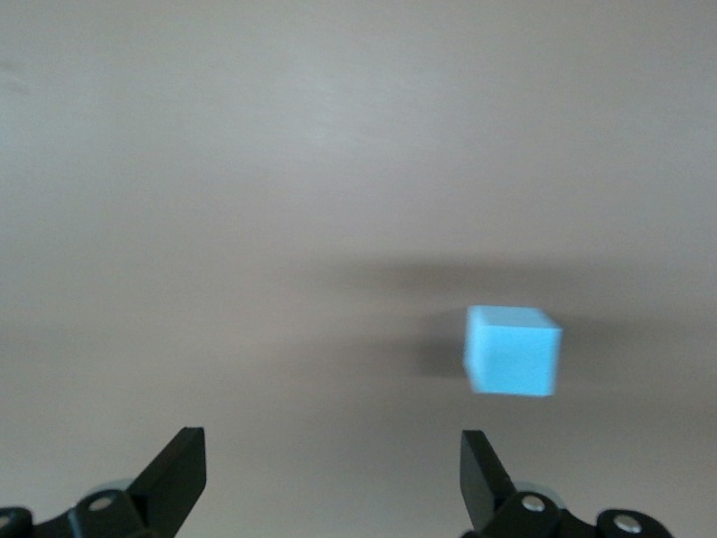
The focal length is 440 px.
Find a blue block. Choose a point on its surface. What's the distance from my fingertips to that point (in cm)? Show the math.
Where the fingertips would meet: at (334, 438), depth ≈ 16.4 cm
Blue block: at (511, 341), depth ≈ 35.0 cm
Ahead = object depth − fingertip depth = 35.0 − 16.4 = 18.6 cm
Right of the fingertips ≈ 13.1 cm
Down from the fingertips ≈ -0.8 cm
Distance = √(ahead² + right² + down²) = √(18.6² + 13.1² + (-0.8)²) = 22.8 cm
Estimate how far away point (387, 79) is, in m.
0.37
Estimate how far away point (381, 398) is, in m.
0.43
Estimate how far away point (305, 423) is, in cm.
44.8
